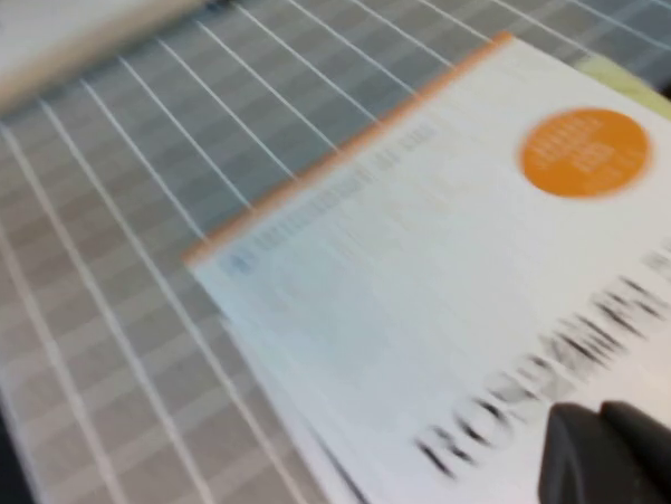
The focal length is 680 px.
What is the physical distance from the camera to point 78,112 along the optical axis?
23.29 inches

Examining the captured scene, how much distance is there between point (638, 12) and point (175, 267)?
40.6 centimetres

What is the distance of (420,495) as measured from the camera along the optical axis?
0.218 metres

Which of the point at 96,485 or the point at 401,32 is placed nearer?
the point at 96,485

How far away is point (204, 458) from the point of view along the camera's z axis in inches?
14.84

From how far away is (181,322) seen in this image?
0.435 metres

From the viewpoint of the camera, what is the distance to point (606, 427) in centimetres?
10.4

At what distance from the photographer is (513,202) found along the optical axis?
0.280 metres

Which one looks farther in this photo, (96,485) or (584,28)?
(584,28)

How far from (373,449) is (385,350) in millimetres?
38

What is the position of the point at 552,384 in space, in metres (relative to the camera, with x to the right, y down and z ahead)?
(0.074, 0.045, 0.231)

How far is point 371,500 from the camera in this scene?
0.726ft

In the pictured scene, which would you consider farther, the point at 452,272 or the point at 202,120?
the point at 202,120

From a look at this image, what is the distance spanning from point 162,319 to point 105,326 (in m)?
0.038

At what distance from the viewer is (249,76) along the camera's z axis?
0.584m

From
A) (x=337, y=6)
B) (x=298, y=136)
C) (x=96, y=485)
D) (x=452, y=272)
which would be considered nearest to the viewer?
(x=452, y=272)

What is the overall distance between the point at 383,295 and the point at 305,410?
55 millimetres

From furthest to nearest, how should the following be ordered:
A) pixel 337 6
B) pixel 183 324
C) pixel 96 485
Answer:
pixel 337 6 > pixel 183 324 > pixel 96 485

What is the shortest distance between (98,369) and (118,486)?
80 mm

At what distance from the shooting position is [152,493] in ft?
1.210

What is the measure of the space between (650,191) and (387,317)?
11.4cm

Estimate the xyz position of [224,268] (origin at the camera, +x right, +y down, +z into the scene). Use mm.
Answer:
(-48, 7, 291)

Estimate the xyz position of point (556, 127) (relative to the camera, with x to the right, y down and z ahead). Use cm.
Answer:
(9.6, -5.4, 29.9)
